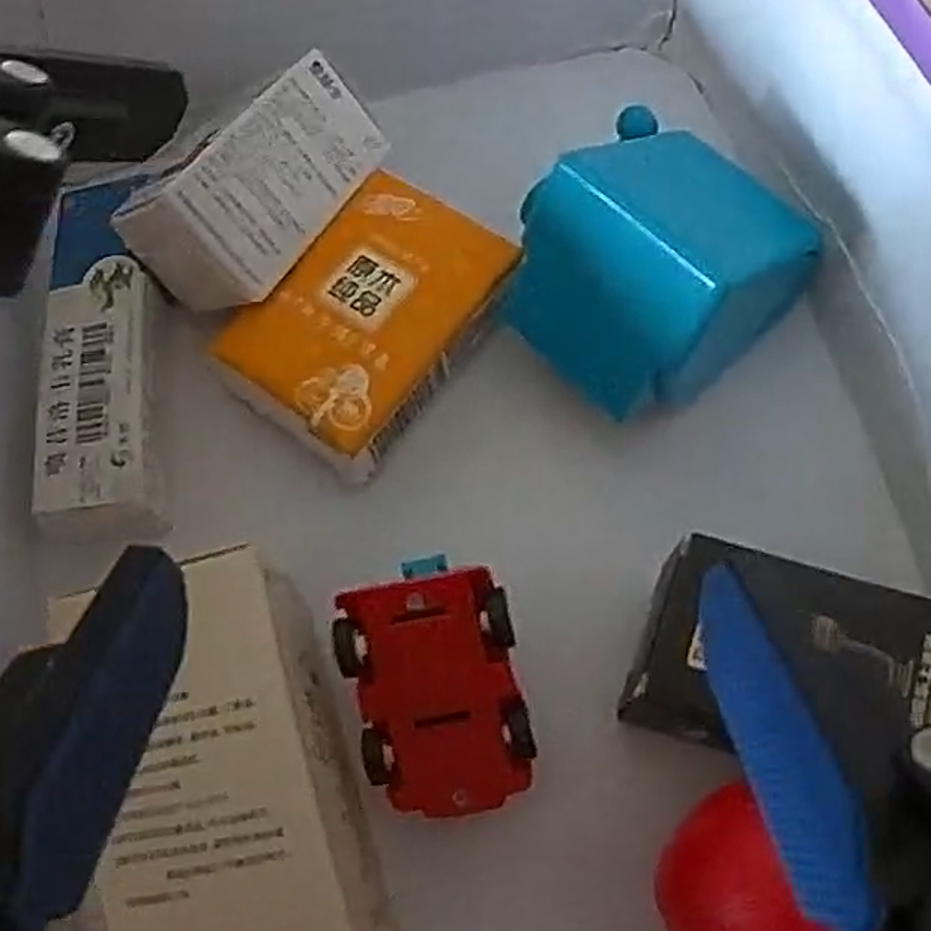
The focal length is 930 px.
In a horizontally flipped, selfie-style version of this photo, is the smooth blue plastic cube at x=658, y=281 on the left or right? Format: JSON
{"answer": "left"}
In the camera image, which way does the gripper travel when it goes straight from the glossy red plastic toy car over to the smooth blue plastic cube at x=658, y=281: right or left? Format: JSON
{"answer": "right"}
